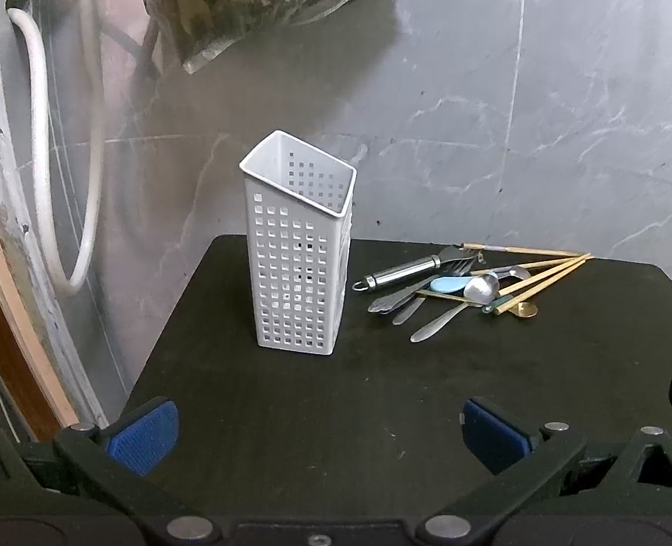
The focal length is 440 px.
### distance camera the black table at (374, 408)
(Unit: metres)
0.343 metres

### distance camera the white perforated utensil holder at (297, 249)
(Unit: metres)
0.335 metres

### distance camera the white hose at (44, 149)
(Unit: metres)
0.350 metres

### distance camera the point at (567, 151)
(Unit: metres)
0.503 metres

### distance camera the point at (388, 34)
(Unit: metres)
0.447 metres

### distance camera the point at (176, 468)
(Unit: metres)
0.281 metres

